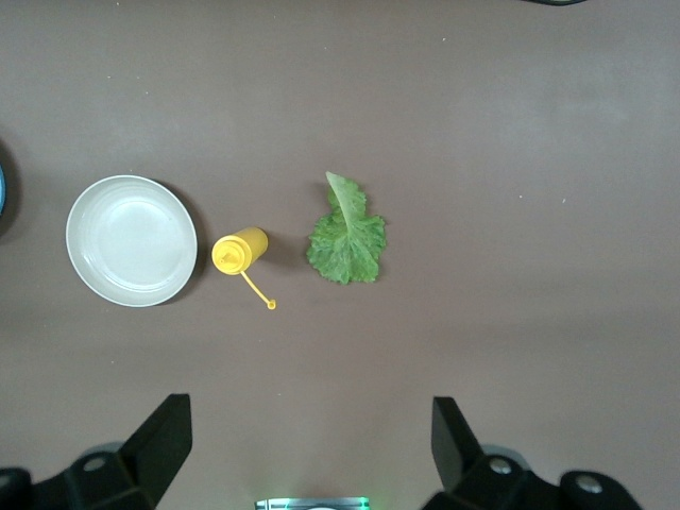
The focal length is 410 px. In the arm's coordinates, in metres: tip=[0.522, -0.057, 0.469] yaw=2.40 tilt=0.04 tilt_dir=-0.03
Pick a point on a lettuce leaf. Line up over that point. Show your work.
Lettuce leaf: at (347, 236)
Where the gripper would land: (342, 252)
Offset right in the picture ≈ 0.008 m
Offset up in the picture ≈ 0.025 m
Picture right, in the arm's axes = (cos(yaw), sin(yaw)) = (cos(2.40), sin(2.40)) = (-0.737, 0.675)
Picture up, in the arm's axes = (-sin(yaw), cos(yaw)) = (-0.675, -0.737)
Move = offset right × picture right + offset up × picture up = 0.008 × (-0.737, 0.675) + 0.025 × (-0.675, -0.737) = (-0.023, -0.013) m
Target = tip + move = (0.522, -0.057) + (-0.023, -0.013) = (0.499, -0.070) m
Distance to move = √((-0.023)² + (-0.013)²) = 0.026 m
Lined up already (within 0.02 m)? 0.026 ≥ 0.02, so no
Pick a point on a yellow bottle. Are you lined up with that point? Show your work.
Yellow bottle: at (239, 252)
Where the gripper would land: (342, 252)
Offset right in the picture ≈ -0.118 m
Offset up in the picture ≈ 0.019 m
Picture right, in the arm's axes = (cos(yaw), sin(yaw)) = (cos(2.40), sin(2.40)) = (-0.737, 0.675)
Picture up, in the arm's axes = (-sin(yaw), cos(yaw)) = (-0.675, -0.737)
Move = offset right × picture right + offset up × picture up = -0.118 × (-0.737, 0.675) + 0.019 × (-0.675, -0.737) = (0.074, -0.094) m
Target = tip + move = (0.522, -0.057) + (0.074, -0.094) = (0.596, -0.151) m
Distance to move = √(0.074² + (-0.094)²) = 0.120 m
Lined up (within 0.02 m)? 0.120 ≥ 0.02, so no
